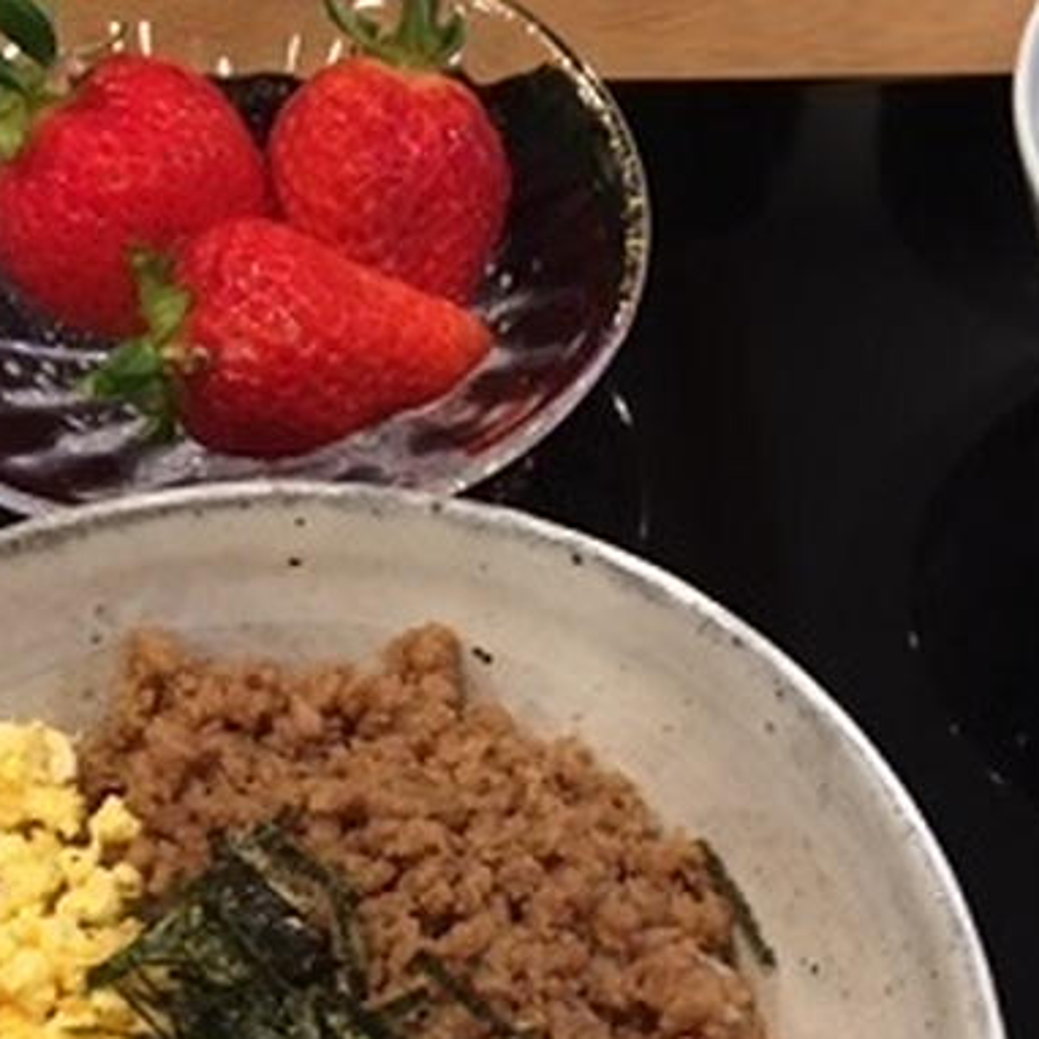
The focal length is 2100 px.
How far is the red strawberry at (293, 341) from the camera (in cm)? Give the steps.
Opposite edges: (136, 254), (447, 396)
Real size: about 4.3 cm
Size in pixels = sqrt((447 - 136)^2 + (396 - 254)^2) = 342 px
Depth = focal length * real size / size in pixels = 2100 * 4.3 / 342 = 26.4 cm
